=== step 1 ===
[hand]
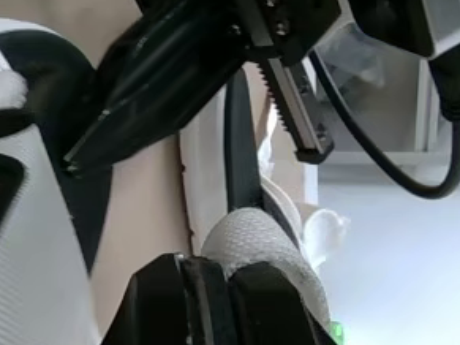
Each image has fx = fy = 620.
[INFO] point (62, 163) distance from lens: 6.5 inches
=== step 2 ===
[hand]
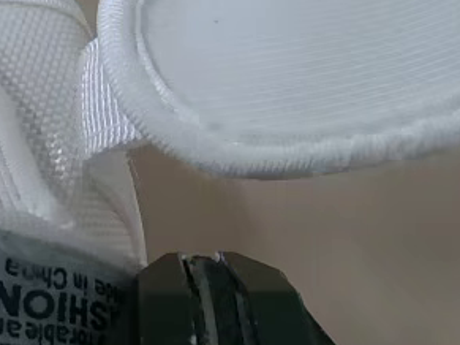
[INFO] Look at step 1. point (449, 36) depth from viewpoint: 6.8 inches
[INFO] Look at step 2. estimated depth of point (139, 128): 3.4 inches
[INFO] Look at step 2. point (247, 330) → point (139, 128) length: 1.3 inches
